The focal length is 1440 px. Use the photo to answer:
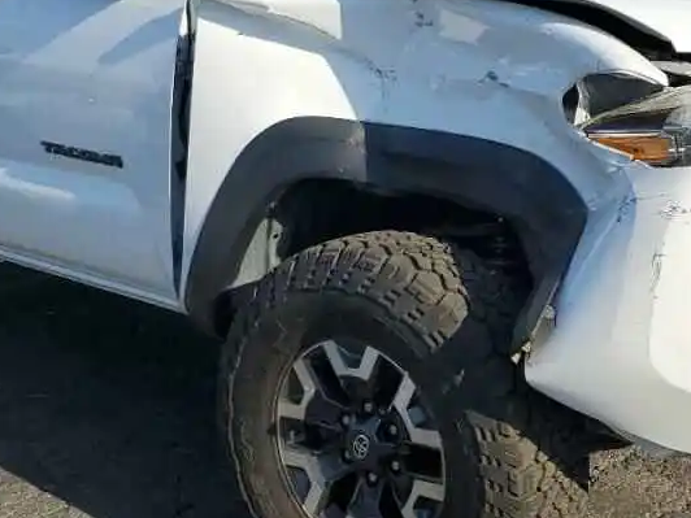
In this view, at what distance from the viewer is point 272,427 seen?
10.8 ft

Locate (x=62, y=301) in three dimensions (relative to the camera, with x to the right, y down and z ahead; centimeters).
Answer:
(-118, 18, 611)

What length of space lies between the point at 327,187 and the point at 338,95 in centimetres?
28

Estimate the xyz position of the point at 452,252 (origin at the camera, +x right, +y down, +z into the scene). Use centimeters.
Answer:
(23, -1, 304)

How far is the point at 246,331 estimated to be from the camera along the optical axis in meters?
3.31

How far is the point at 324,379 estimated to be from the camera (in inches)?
128

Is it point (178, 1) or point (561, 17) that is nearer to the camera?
point (561, 17)

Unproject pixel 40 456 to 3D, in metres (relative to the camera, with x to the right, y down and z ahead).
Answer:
(-0.93, 0.60, 4.49)

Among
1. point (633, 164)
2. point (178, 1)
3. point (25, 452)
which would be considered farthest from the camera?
point (25, 452)

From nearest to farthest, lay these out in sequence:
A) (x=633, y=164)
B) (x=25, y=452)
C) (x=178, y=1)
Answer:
1. (x=633, y=164)
2. (x=178, y=1)
3. (x=25, y=452)

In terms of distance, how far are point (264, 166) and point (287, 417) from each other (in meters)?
0.58

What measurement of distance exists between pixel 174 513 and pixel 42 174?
1.02 metres

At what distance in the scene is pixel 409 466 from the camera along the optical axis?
3141 mm

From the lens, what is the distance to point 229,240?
11.4ft

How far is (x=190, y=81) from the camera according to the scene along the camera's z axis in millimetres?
3567

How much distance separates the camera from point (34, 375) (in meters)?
5.22

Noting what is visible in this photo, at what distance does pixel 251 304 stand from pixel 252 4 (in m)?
0.73

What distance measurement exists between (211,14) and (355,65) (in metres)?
0.50

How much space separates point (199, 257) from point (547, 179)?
106 cm

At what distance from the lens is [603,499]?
3898mm

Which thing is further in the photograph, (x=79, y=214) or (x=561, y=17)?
(x=79, y=214)

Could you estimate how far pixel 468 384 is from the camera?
9.52ft
